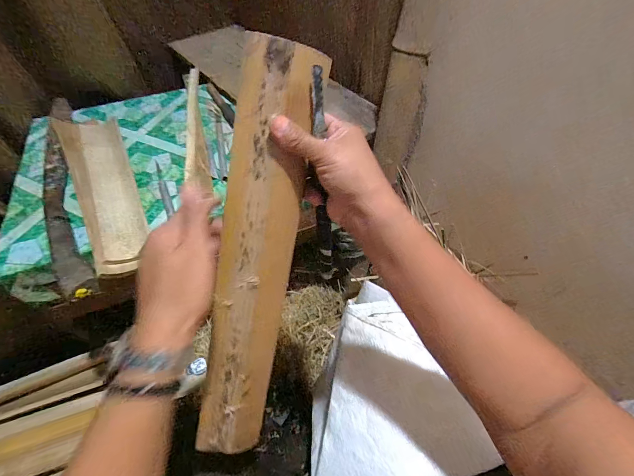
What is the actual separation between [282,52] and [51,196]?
0.456m

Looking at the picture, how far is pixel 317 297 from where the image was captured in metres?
0.822

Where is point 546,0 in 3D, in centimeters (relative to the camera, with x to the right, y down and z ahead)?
(32.1, -33.1, 44.0)

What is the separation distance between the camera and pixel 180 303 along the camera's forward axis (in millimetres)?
235

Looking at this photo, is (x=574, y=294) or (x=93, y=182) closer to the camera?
(x=93, y=182)

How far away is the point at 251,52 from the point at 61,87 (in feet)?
2.277

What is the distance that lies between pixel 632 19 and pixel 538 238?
15.10 inches

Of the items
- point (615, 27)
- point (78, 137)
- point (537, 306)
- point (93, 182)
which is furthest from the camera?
point (537, 306)

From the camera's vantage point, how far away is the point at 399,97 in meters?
0.524

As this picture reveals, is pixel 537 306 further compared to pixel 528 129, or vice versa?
pixel 537 306

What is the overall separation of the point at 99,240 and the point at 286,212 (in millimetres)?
284

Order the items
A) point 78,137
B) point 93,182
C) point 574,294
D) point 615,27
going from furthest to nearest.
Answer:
point 574,294, point 78,137, point 93,182, point 615,27

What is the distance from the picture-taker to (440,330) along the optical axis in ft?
0.894

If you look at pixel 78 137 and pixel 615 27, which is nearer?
pixel 615 27

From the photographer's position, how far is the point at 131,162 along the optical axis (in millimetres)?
556

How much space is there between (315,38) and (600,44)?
19.47 inches

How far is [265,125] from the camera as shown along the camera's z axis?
0.904 ft

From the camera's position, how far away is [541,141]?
0.519m

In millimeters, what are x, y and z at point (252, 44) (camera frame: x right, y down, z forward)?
(-52, -157, 255)

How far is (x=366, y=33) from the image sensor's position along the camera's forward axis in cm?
61.1

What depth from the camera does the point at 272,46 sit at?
0.255m

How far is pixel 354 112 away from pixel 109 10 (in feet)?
1.974

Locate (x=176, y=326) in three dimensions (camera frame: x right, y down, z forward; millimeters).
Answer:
(-103, 65, 231)
